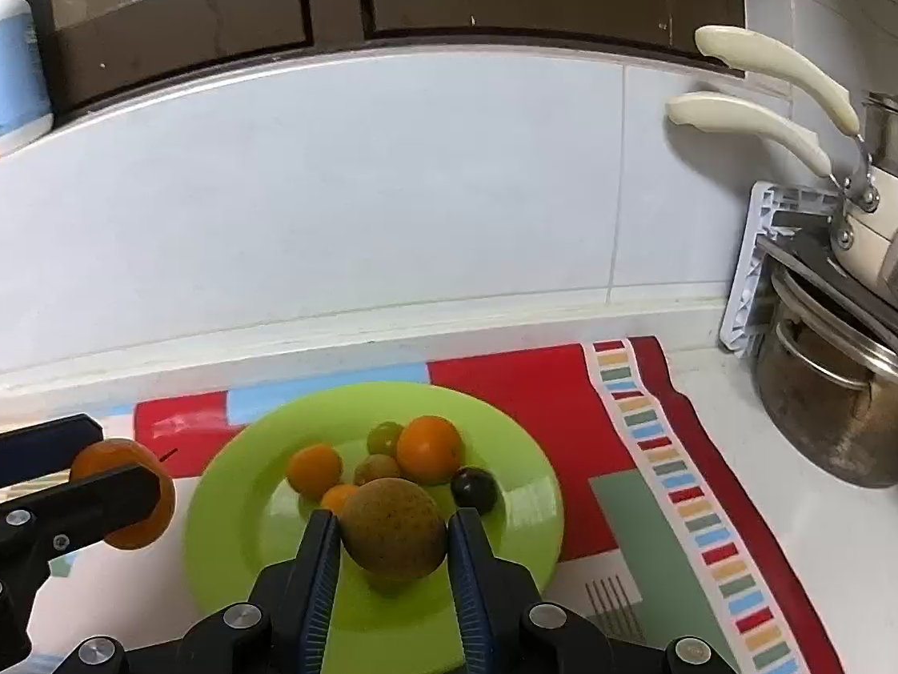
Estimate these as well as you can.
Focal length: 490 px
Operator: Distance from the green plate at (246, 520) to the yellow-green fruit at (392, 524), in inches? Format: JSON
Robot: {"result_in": 7.9}
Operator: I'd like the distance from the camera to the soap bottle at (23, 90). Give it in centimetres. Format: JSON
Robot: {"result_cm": 23.8}
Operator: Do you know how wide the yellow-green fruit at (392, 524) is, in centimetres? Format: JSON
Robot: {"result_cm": 2.3}
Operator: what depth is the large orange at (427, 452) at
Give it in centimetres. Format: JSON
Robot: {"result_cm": 27.9}
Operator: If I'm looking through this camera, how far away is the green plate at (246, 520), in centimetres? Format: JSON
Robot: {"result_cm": 28.1}
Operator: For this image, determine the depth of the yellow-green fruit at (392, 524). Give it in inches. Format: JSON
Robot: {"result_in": 4.2}
